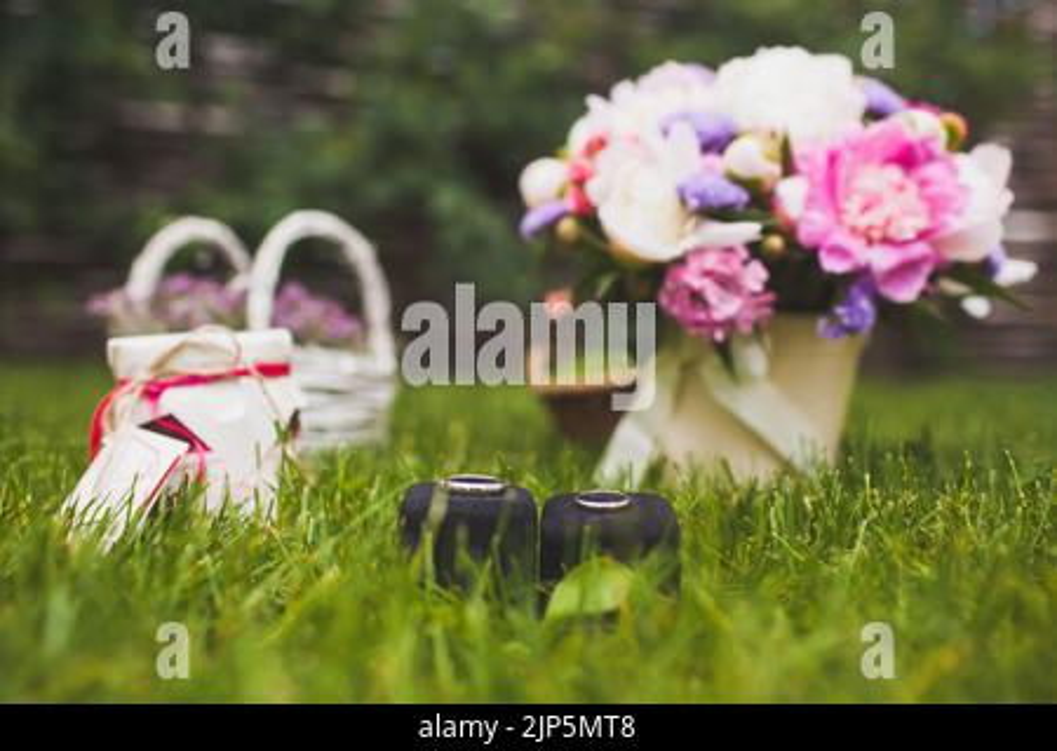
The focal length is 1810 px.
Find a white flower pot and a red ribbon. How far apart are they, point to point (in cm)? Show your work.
White flower pot: pixel (743, 409), depth ≈ 109.5 cm
Red ribbon: pixel (174, 383), depth ≈ 101.3 cm
Offset in the image plane ≈ 32.8 cm
Depth offset = 109.5 - 101.3 = 8.2 cm
Total distance = √(offset in the image plane² + depth offset²) = √(32.8² + 8.2²) = 33.8 cm
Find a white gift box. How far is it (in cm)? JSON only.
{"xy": [191, 423], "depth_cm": 100.4}
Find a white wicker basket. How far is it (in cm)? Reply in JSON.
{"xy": [334, 369], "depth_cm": 129.1}
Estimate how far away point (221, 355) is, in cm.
102.0
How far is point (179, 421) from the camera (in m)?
1.002
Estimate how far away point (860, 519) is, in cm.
96.2
